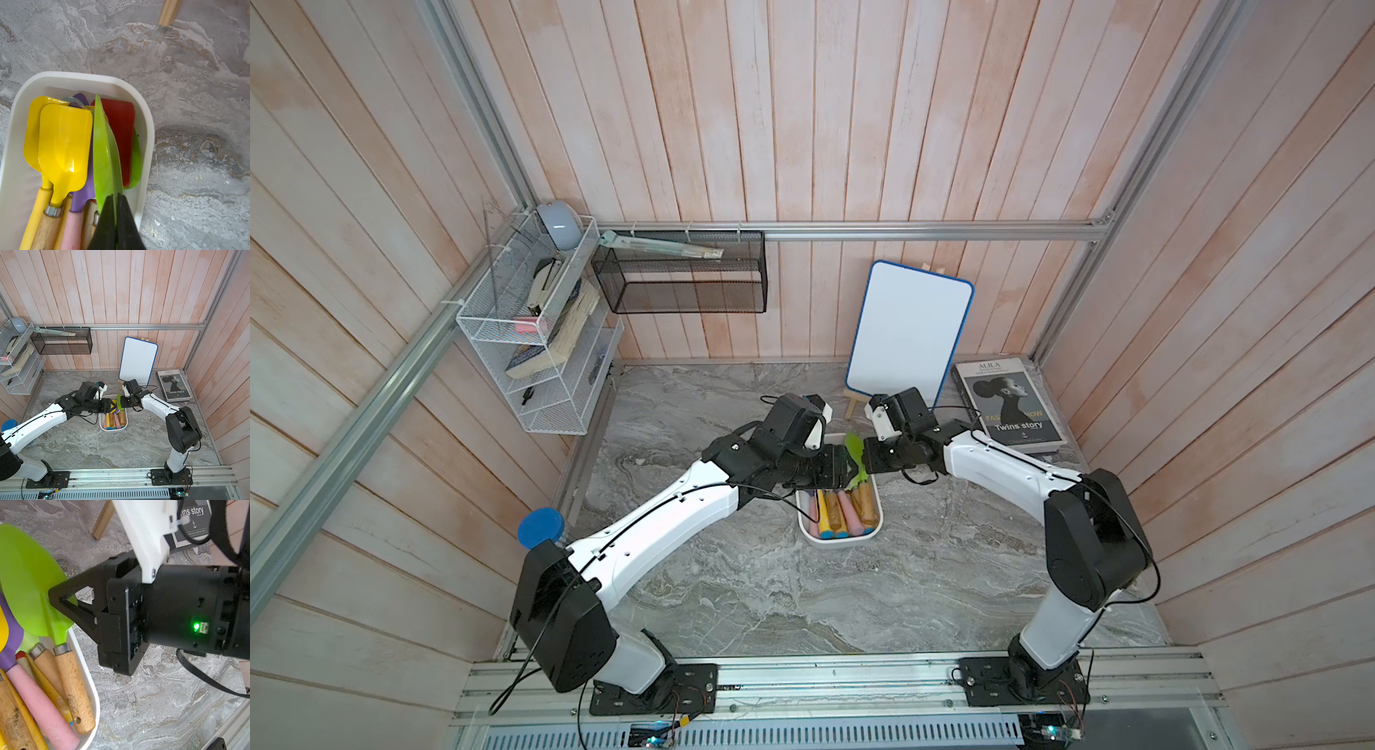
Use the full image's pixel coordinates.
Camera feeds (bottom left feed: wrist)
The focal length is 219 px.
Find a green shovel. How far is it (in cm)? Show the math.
Pixel: (28, 579)
Edge pixels: (8, 524), (95, 722)
Size in the image = sqrt((95 - 8)**2 + (722 - 524)**2) = 216 px
Physical size ~ 19.6 cm
Distance from the camera = focal length * physical size / size in the image = 219 * 19.6 / 216 = 19.9 cm
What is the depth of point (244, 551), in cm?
10.5
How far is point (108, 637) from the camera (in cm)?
13.8
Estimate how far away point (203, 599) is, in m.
0.130
